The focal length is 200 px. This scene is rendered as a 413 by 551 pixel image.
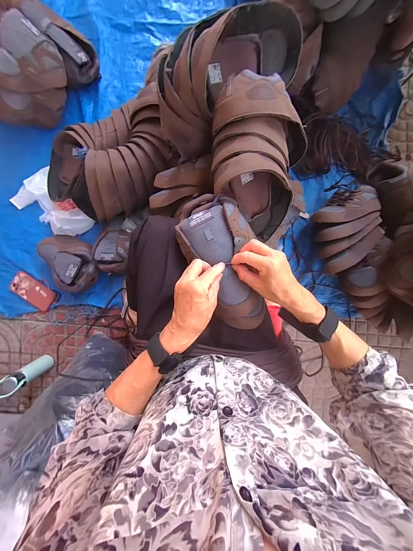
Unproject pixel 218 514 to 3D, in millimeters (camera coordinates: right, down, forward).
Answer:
(9, 179, 149)

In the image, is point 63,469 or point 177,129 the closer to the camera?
point 63,469

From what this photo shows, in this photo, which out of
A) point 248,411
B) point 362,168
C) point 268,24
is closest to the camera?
point 248,411

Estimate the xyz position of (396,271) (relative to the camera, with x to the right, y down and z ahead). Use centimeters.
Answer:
(47.5, -1.0, 49.9)

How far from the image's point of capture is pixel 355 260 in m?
0.557

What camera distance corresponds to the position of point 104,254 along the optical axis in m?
0.633

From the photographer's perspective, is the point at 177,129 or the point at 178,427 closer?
the point at 178,427

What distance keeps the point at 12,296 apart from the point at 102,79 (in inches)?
33.92

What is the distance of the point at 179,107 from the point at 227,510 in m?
0.556

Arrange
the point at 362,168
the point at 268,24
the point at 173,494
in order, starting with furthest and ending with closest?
the point at 362,168, the point at 268,24, the point at 173,494

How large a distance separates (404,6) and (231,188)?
819 mm

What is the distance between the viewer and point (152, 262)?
361mm

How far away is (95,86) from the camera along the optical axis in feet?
2.407

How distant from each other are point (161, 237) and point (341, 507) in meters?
0.374

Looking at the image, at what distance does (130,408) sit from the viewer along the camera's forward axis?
26.3 cm

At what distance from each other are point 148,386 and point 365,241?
65.4cm

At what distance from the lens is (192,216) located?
340 millimetres

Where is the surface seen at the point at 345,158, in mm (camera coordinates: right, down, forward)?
(482, -405, 690)

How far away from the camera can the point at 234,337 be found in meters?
0.365

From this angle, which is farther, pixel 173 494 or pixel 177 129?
pixel 177 129

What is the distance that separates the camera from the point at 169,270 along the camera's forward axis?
1.153 ft

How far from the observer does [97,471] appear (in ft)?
0.649

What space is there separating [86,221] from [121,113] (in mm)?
357
